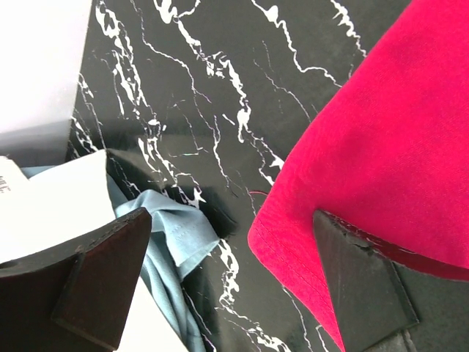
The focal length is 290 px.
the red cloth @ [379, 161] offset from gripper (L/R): Right 6.2 cm.
